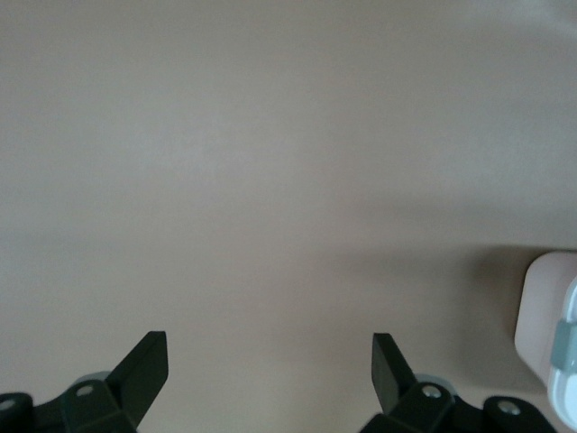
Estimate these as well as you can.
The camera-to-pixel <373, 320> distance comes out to 60 cm.
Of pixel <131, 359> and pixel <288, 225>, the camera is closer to pixel <131, 359>.
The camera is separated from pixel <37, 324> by 64 cm.
